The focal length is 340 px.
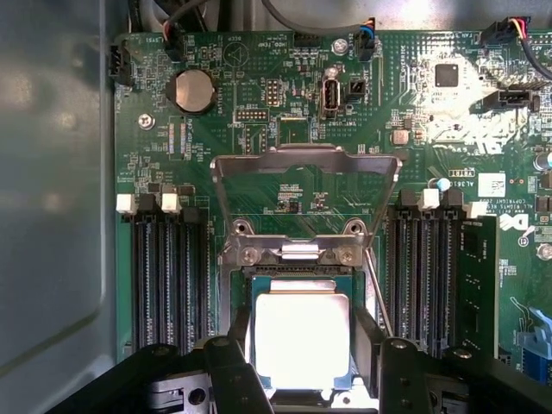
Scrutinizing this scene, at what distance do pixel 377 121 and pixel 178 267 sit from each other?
12.1 centimetres

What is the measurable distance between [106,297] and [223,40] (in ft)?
0.457

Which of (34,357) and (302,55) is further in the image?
(302,55)

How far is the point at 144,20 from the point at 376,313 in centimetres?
19.8

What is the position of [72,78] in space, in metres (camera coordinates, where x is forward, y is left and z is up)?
(0.138, 0.084, 0.054)

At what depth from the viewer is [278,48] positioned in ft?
0.546

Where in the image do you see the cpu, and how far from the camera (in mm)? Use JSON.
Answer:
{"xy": [302, 331], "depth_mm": 142}

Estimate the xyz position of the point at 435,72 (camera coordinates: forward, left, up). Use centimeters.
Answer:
(16.4, -7.8, 6.8)

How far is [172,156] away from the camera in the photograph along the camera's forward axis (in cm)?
16.9

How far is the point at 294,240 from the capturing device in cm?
16.4

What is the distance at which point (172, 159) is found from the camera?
6.64 inches

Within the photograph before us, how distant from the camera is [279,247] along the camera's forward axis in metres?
0.163

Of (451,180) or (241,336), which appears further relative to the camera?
(451,180)

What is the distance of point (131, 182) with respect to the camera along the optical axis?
0.556ft

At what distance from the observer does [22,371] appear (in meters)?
0.113

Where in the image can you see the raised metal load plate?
(305, 156)

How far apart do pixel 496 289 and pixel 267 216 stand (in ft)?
0.335

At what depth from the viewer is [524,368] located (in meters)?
0.166
